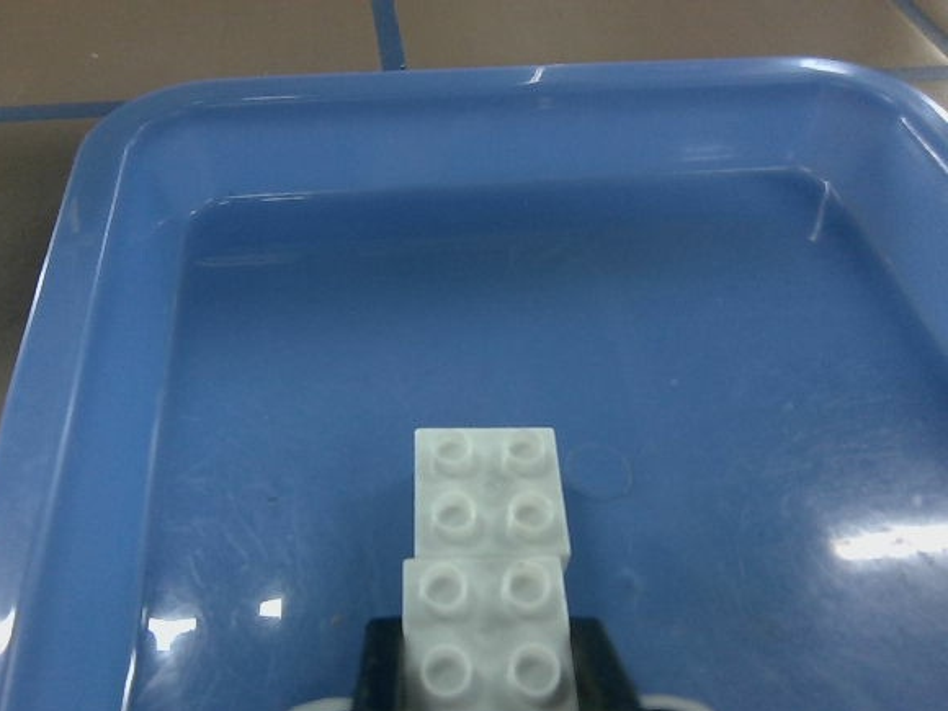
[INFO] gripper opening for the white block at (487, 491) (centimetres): 3.1
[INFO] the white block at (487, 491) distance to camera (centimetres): 16.3
